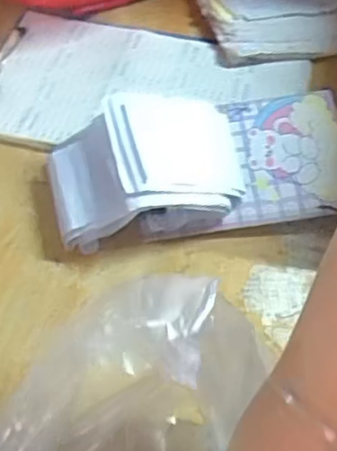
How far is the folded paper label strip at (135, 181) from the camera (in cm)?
58.4
